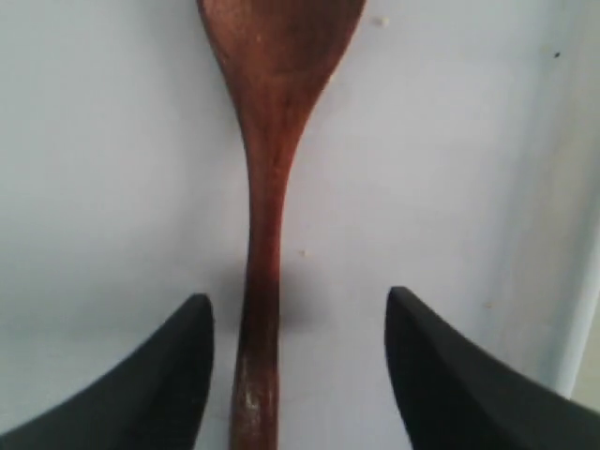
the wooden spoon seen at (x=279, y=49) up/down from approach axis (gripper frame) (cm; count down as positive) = -6.8
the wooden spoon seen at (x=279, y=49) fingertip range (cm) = 6.9
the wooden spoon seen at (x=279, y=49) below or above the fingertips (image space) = above
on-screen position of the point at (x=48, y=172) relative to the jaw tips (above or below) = above
